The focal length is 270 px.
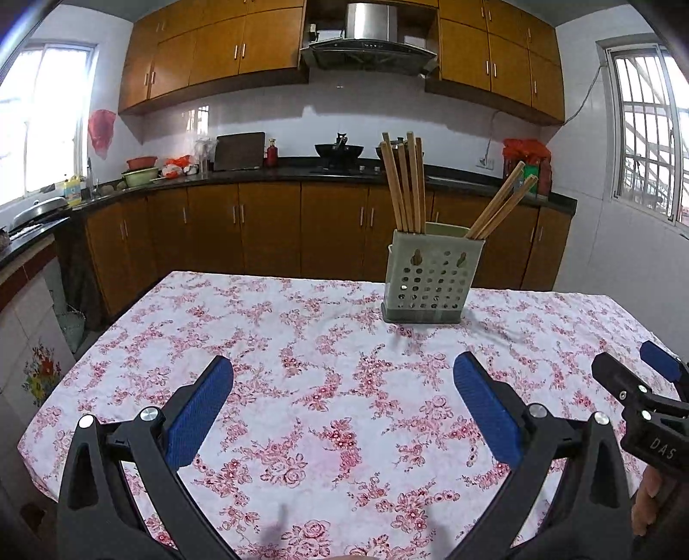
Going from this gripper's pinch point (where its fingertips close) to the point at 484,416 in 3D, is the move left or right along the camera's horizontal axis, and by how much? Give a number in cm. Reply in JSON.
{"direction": "right", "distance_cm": 5.3}

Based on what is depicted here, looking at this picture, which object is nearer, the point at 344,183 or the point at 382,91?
the point at 344,183

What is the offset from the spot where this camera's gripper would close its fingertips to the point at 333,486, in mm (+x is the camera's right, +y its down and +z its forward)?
(-8, 133, 38)

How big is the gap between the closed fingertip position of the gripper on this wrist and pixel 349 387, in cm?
16.6

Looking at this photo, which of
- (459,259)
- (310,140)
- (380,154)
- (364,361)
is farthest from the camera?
(310,140)

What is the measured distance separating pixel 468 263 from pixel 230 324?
0.353 metres

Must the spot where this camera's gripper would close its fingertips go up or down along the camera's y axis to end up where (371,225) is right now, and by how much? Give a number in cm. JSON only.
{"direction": "up", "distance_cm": 33.8}

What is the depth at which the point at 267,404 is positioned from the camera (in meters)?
0.244

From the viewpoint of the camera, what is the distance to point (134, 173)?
150.8 cm

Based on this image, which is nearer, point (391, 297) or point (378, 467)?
point (378, 467)

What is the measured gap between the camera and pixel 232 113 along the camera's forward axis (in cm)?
166.5

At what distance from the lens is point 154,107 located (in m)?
1.460

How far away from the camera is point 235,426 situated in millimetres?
212

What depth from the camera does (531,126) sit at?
62.12 inches

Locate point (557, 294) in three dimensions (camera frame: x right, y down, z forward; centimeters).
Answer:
(53.4, 3.5, 50.3)

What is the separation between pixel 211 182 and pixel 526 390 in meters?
1.671

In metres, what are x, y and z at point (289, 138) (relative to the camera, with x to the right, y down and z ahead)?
(-0.402, -1.051, 1.761)

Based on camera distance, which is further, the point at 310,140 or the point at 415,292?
the point at 310,140

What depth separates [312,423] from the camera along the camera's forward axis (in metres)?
0.229

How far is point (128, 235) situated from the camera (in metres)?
1.270

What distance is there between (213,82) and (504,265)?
2368 millimetres

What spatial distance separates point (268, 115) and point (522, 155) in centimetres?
196.3

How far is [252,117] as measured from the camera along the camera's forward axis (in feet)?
5.529

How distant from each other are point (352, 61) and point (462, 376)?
6.441 feet

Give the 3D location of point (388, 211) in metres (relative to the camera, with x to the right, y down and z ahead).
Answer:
(0.251, -0.382, 1.437)

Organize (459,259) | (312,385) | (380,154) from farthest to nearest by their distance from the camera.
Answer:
(380,154) > (459,259) > (312,385)

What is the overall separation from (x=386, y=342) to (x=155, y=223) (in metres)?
1.814
